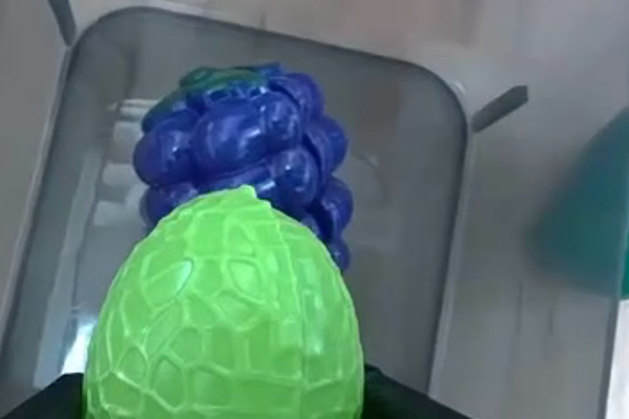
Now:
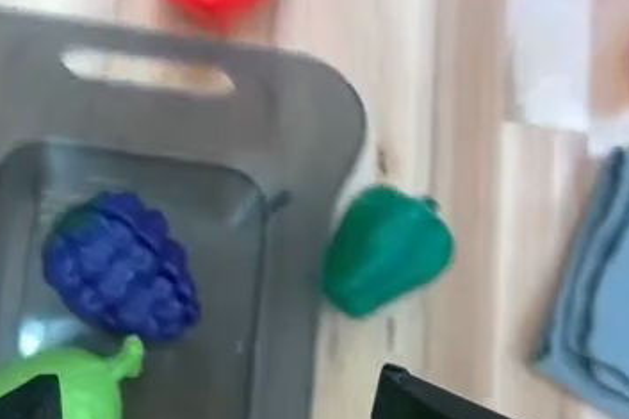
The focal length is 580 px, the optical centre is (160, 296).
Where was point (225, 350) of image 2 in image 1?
[389, 331]
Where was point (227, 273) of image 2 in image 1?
[400, 218]
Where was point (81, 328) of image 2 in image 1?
hidden
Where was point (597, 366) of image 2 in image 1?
out of view
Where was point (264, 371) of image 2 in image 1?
[446, 369]
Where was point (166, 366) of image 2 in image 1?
hidden
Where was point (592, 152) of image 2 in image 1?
out of view
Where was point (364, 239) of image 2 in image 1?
out of view
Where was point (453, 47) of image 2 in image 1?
out of view
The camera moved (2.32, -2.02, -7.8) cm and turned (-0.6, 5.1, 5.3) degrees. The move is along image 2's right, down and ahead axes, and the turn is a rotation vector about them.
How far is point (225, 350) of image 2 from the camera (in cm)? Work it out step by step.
Match in image 1: (389, 331)
Lens distortion: small
With the camera's turn undone = (389, 331) rotated by (0.6, -5.1, -5.3) degrees = (333, 306)
Parallax in x = 333 - 225 = 108 px
Pixels from centre = 333 - 160 = 173 px
Depth = (focal length * move right - pixels from centre * move ahead) / parallax = (580 * 2.32 - 173 * (-7.8)) / 108 = (1345.6 - (-1349.4)) / 108 = 2695 / 108 = 25.0 cm
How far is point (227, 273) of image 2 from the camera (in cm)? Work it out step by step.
Match in image 1: (400, 218)
Lens distortion: small
With the camera's turn undone = (400, 218) rotated by (0.6, -5.1, -5.3) degrees = (334, 195)
Parallax in x = 334 - 227 = 107 px
Pixels from centre = 334 - 160 = 174 px
Depth = (focal length * move right - pixels from centre * move ahead) / parallax = (580 * 2.32 - 174 * (-7.8)) / 107 = (1345.6 - (-1357.2)) / 107 = 2702.8 / 107 = 25.3 cm
